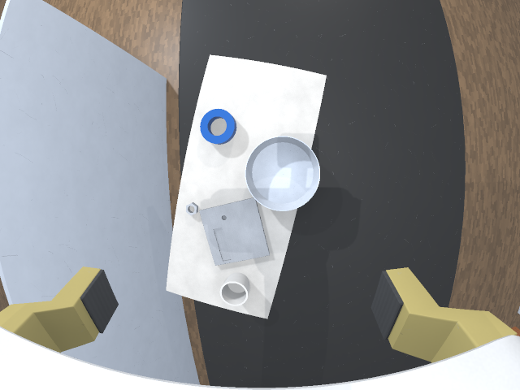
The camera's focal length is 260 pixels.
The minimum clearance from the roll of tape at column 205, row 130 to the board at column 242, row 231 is 3.9 in.
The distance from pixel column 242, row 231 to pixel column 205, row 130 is 7.1 in.
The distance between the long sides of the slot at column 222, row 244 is 0.6 in.
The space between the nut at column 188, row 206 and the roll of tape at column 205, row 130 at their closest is 4.2 in.
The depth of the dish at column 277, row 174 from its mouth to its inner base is 1.1 in.
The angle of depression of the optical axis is 81 deg.
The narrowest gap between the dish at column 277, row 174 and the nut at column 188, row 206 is 4.0 in.
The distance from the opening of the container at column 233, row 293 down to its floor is 1.5 in.
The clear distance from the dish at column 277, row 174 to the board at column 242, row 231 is 0.3 in.
